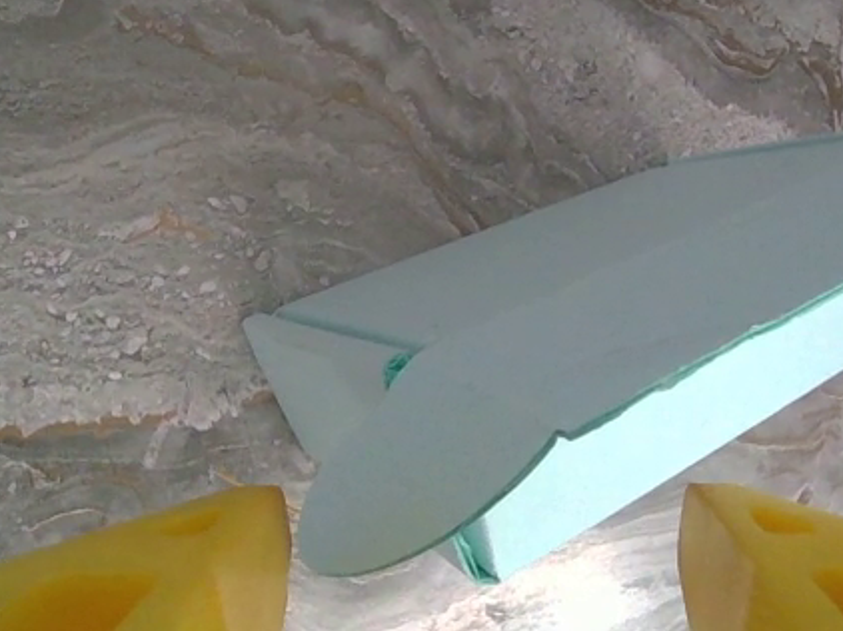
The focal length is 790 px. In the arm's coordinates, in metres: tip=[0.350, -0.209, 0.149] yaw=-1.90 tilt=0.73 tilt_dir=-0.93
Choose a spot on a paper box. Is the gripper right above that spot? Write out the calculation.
Paper box: at (662, 276)
Where the gripper would land: (482, 531)
Error right in the image ≈ 0.045 m
Error up in the image ≈ 0.033 m
Image right, in the arm's axes = (cos(yaw), sin(yaw)) = (cos(-1.90), sin(-1.90)) = (-0.323, -0.946)
Image up, in the arm's axes = (-sin(yaw), cos(yaw)) = (0.946, -0.323)
Move = error right × image right + error up × image up = 0.045 × (-0.323, -0.946) + 0.033 × (0.946, -0.323) = (0.017, -0.053) m
New position = tip + move = (0.350, -0.209) + (0.017, -0.053) = (0.367, -0.262) m
Length of the move = √(0.017² + (-0.053)²) = 0.056 m
Lined up (within 0.02 m)? 0.056 ≥ 0.02, so no
